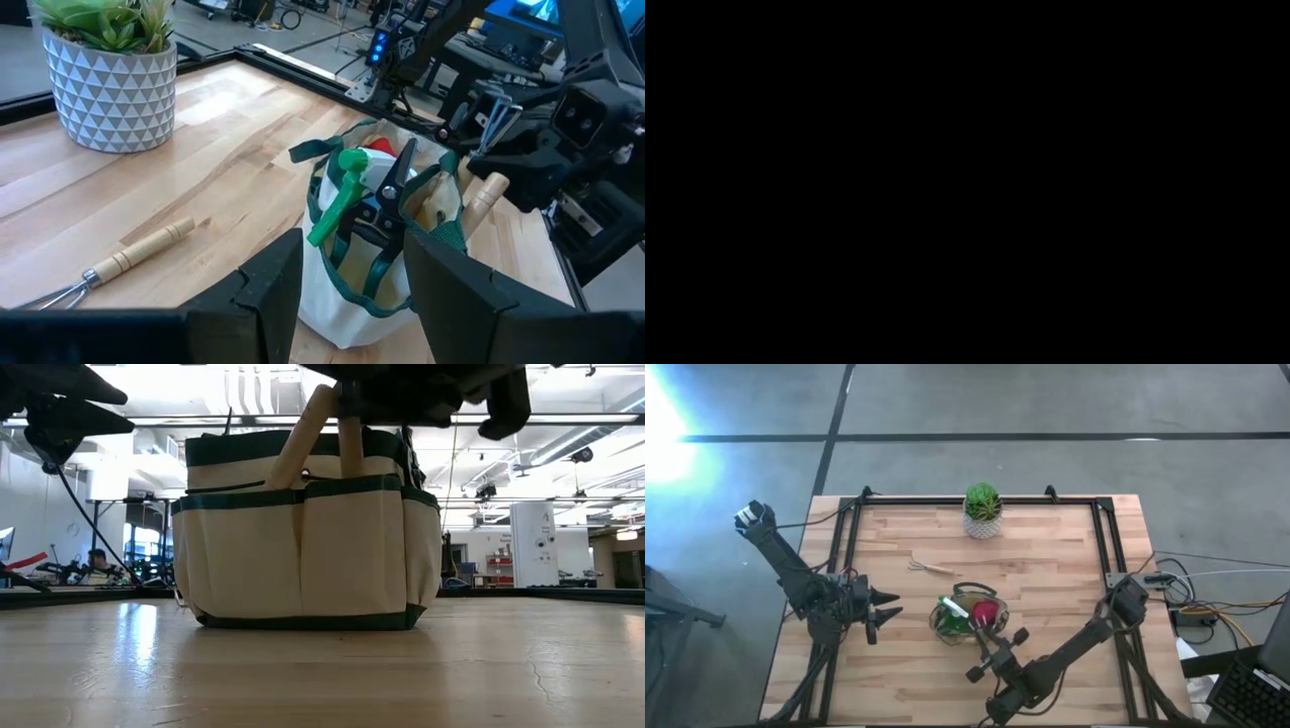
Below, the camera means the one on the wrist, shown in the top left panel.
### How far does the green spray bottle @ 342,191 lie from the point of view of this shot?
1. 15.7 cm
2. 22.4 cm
2

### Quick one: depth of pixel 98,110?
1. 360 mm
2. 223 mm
1

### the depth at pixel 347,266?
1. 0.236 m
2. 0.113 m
1

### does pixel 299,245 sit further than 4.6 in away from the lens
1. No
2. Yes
1

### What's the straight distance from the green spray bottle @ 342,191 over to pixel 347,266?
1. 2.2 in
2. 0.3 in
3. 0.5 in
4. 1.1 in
1

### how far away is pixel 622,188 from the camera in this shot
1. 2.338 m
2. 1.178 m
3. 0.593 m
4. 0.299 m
4

